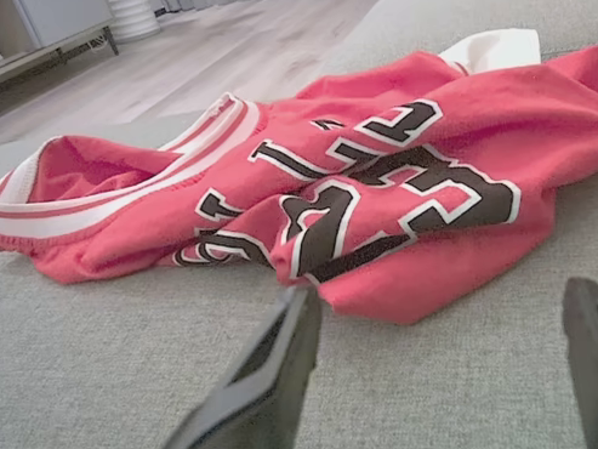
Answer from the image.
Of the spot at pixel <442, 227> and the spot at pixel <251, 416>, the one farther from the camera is the spot at pixel <442, 227>.
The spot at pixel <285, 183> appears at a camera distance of 10 inches.
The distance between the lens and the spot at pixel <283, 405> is 3 inches.
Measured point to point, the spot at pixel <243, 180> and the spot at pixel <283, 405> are 7 inches apart.
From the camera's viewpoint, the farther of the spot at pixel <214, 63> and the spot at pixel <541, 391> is the spot at pixel <214, 63>.
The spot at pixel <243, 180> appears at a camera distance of 10 inches.
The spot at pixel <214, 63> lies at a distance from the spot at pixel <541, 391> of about 100 inches.
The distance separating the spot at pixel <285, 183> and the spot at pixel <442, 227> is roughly 3 inches.
